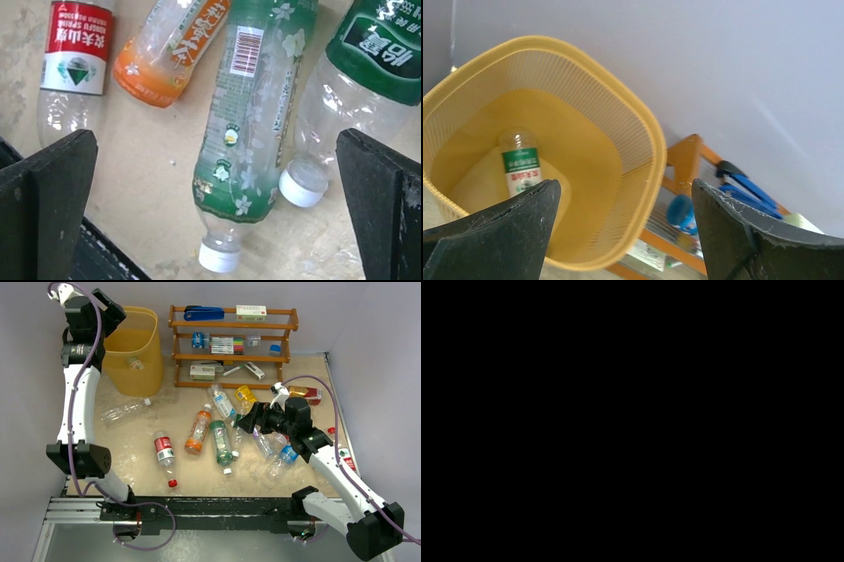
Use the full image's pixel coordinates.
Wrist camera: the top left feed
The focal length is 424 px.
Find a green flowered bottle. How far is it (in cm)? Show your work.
Position in the image: (253, 97)
Opposite edges: (208, 115), (283, 131)
Size in pixels = sqrt((283 - 208)^2 + (131 - 115)^2) = 77 px
Real size: about 5.5 cm
Depth = focal length * real size / size in pixels = 424 * 5.5 / 77 = 30.3 cm
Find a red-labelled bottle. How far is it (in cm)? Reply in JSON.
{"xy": [74, 53], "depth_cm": 41.7}
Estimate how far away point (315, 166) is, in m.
0.29
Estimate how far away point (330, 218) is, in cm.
31.3
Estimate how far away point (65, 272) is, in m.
0.12
